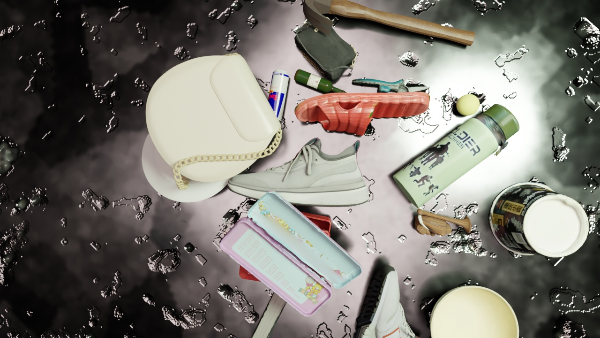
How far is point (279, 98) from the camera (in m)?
0.811
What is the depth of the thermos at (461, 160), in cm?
78.1
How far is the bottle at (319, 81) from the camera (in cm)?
82.4
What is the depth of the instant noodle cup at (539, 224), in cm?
75.6
